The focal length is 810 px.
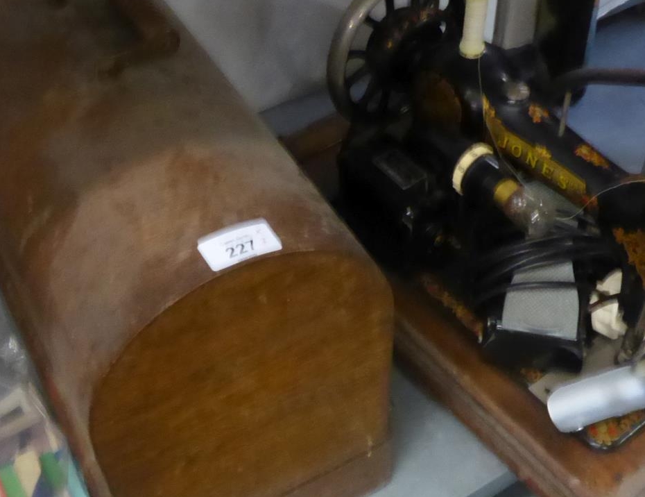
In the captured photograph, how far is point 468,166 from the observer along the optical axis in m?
0.61

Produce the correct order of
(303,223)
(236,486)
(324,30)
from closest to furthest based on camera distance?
(303,223) → (236,486) → (324,30)

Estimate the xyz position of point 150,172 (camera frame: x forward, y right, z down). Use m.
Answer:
(0.45, -0.10, -0.04)

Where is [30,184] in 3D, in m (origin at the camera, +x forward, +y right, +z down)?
(0.48, -0.17, -0.04)

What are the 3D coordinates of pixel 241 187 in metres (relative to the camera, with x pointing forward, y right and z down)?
(0.45, -0.04, -0.03)

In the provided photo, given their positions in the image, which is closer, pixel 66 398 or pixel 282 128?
pixel 66 398

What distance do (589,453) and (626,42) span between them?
2.39 feet

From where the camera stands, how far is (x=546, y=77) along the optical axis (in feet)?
2.36

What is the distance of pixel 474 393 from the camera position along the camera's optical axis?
661mm

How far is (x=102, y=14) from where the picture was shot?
1.85ft

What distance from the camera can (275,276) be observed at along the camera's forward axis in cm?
41

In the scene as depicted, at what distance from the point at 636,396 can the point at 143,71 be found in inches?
17.3

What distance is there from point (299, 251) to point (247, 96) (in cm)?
58

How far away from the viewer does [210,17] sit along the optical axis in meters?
0.86

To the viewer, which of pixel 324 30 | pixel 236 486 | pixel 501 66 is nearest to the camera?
pixel 236 486

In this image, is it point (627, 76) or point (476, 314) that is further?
point (627, 76)

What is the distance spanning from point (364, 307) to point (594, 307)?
249 mm

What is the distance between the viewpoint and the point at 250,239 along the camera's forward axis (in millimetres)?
411

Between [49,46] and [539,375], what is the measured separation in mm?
446

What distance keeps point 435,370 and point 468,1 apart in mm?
304

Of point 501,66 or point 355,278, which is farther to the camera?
point 501,66

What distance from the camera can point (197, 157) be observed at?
46 cm

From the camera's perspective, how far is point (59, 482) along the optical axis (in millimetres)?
597
